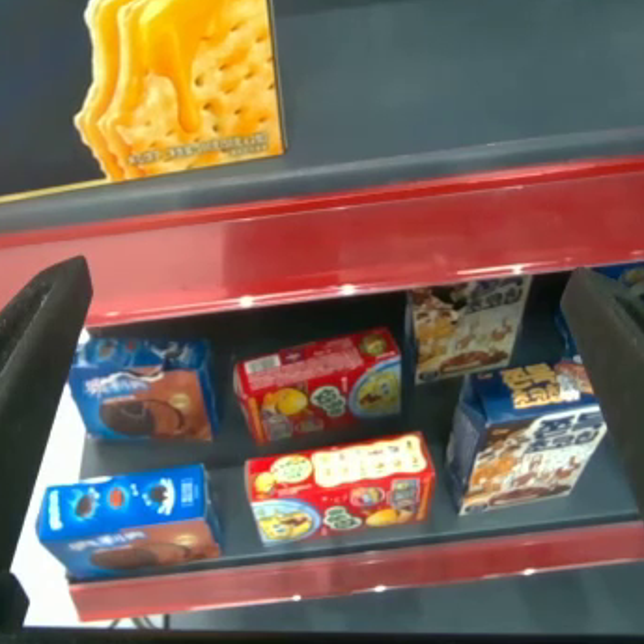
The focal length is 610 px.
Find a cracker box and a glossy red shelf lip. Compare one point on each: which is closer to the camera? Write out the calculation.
Cracker box: pixel (335, 490), depth ≈ 46.3 cm
Glossy red shelf lip: pixel (590, 211), depth ≈ 22.8 cm
Comparison: 22.8 < 46.3
Answer: glossy red shelf lip
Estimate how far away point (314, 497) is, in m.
0.467
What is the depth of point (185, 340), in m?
0.549
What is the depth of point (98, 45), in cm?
19.7
